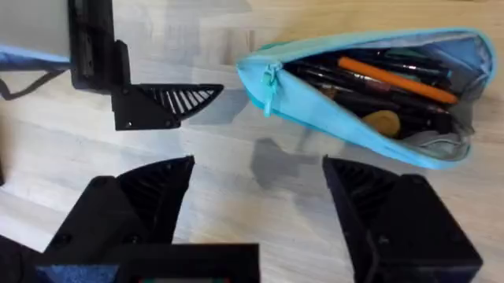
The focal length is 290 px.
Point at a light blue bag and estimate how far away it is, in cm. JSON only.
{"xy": [457, 45], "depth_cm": 22.6}
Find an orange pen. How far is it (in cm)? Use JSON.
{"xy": [347, 63], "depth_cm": 27.9}
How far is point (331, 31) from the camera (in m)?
0.328
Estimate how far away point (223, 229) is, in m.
0.388
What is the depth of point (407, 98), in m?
0.274
